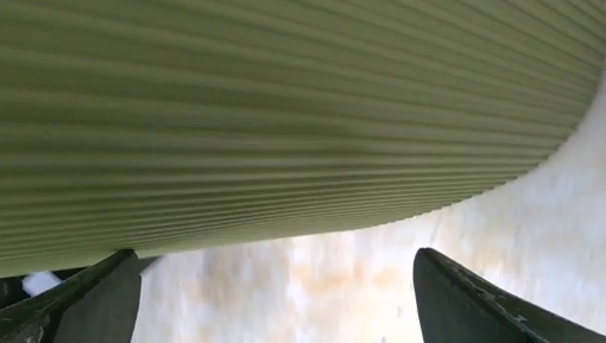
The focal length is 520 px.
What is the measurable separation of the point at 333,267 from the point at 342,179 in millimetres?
153

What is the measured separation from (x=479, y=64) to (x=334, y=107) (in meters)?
0.046

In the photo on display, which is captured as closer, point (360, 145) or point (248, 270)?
point (360, 145)

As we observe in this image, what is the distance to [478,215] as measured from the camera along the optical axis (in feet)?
0.698

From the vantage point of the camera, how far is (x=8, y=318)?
90 millimetres

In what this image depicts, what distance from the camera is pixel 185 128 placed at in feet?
0.318

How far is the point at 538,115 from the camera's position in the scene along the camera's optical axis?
165 mm

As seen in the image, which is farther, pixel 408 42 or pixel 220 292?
pixel 220 292

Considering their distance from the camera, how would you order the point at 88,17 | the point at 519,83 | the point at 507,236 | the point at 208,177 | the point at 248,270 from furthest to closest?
1. the point at 248,270
2. the point at 507,236
3. the point at 519,83
4. the point at 208,177
5. the point at 88,17

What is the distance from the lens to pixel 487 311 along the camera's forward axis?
0.098m

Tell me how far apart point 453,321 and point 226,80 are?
7.2 cm

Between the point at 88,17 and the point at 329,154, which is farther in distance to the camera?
the point at 329,154

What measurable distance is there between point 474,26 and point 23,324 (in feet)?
0.386

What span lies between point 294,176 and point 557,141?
0.112 metres

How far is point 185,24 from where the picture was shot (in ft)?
0.282

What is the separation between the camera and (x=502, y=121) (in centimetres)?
15.5

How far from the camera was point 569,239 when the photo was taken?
0.605ft

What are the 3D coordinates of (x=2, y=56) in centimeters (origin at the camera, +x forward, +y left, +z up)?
(7.3, 4.3, 1.7)

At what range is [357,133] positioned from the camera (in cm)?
12.2

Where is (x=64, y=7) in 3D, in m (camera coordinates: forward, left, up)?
(0.075, 0.035, 0.024)

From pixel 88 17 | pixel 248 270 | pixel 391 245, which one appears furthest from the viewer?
pixel 248 270

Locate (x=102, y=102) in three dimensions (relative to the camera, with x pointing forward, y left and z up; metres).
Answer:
(0.085, 0.033, 0.011)

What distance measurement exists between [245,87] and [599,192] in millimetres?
140
